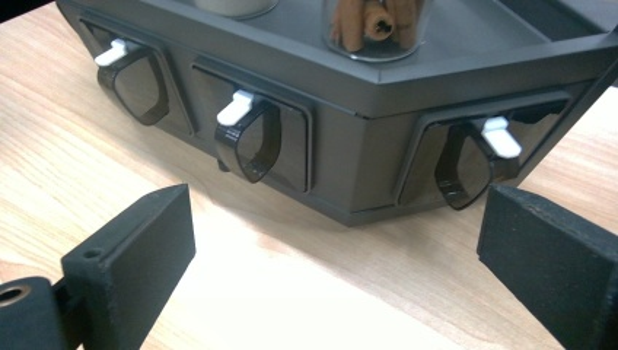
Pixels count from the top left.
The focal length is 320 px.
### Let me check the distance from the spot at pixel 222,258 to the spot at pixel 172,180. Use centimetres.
8.1 centimetres

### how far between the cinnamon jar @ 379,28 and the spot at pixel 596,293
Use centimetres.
12.6 centimetres

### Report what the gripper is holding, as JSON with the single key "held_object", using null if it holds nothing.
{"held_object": null}

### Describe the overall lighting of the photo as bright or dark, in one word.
Bright

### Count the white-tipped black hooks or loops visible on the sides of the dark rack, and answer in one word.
Three

